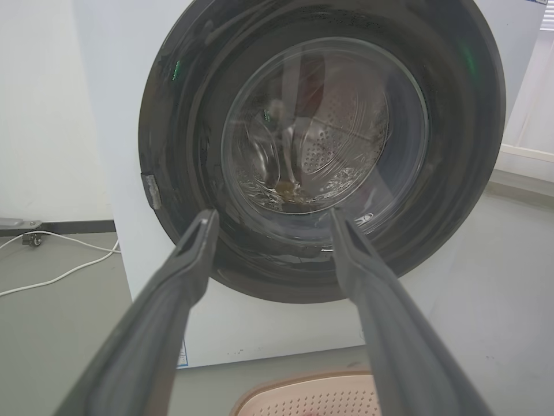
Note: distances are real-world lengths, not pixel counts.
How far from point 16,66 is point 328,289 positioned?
1025mm

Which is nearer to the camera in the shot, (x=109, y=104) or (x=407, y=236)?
(x=109, y=104)

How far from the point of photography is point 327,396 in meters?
0.511

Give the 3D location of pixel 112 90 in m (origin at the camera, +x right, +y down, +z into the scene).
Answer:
(-0.195, -0.140, 0.331)

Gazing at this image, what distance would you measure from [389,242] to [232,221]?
0.266 meters

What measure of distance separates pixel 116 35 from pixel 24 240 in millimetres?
1072

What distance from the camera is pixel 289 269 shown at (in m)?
0.506

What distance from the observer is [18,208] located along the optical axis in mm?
1006

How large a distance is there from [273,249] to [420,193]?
0.259 metres

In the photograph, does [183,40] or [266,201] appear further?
[266,201]

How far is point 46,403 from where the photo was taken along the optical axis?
1.864ft

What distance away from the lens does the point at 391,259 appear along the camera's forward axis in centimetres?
48.3

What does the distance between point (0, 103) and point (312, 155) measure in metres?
0.976

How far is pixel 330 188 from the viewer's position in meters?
0.508

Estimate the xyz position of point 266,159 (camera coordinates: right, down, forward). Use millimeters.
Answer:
(-17, -79, 459)

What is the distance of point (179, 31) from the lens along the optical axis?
0.298m

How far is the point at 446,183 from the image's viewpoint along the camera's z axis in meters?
0.426

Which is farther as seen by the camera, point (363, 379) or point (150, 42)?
point (363, 379)

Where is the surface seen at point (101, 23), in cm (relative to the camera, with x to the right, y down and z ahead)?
(-19.1, -20.1, 29.8)

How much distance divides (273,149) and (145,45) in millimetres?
220

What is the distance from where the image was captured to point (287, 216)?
517mm
